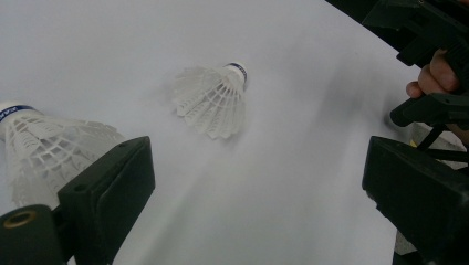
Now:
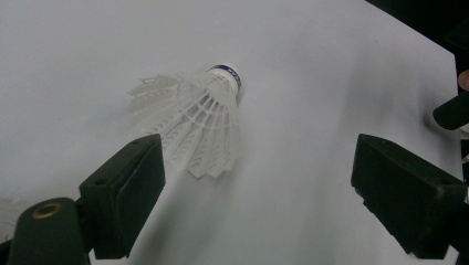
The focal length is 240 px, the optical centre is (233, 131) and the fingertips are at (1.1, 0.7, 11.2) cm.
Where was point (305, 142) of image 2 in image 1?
[290, 125]
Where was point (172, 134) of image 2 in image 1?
[196, 108]
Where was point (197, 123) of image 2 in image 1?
[214, 102]
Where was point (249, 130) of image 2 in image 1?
[250, 111]
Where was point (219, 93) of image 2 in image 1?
[233, 82]
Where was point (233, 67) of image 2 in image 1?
[242, 65]
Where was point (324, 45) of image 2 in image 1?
[313, 54]
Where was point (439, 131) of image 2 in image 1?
[395, 129]
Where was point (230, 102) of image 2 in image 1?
[239, 90]
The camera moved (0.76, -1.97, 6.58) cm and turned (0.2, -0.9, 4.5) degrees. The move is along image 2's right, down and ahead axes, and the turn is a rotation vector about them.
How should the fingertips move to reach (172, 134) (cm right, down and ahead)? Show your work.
In image 1: (196, 108)
Lens distortion: small
Corrected for the turn = (196, 108) rotated by (-0.2, 0.9, -4.5) degrees = (198, 112)
Shift in x = 198 - 172 = 26 px
Pixels from centre = 198 - 233 = -35 px
Depth = (focal length · move right - pixels from centre · move ahead) / shift = (240 · 0.76 - (-35) · 6.58) / 26 = (182.4 - (-230.3)) / 26 = 412.7 / 26 = 15.9 cm
Right of the camera = (x - centre x) · depth / focal length = (172 - 233) · 15.9 / 240 = -4.0 cm
Down from the camera = (y - centre y) · depth / focal length = (134 - 131) · 15.9 / 240 = 0.2 cm
From the fingertips = (right, down, depth) - fingertips = (-4.0, 0.2, 15.9) - (1.1, 0.7, 11.2) = (-5.1, -0.5, 4.7) cm
Would the fingertips close on that exact spot? no
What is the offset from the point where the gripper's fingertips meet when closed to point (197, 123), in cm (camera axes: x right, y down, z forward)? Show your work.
In image 1: (214, 102)
Lens distortion: small
Corrected for the turn = (214, 102) rotated by (-0.2, 0.9, -4.5) degrees = (216, 104)
Shift in x = 216 - 197 = 19 px
Pixels from centre = 216 - 233 = -17 px
Depth = (focal length · move right - pixels from centre · move ahead) / shift = (240 · 0.76 - (-17) · 6.58) / 19 = (182.4 - (-111.86)) / 19 = 294.26 / 19 = 15.5 cm
Right of the camera = (x - centre x) · depth / focal length = (197 - 233) · 15.5 / 240 = -2.3 cm
Down from the camera = (y - centre y) · depth / focal length = (123 - 131) · 15.5 / 240 = -0.5 cm
From the fingertips = (right, down, depth) - fingertips = (-2.3, -0.5, 15.5) - (1.1, 0.7, 11.2) = (-3.4, -1.2, 4.3) cm
Would the fingertips close on that exact spot? no
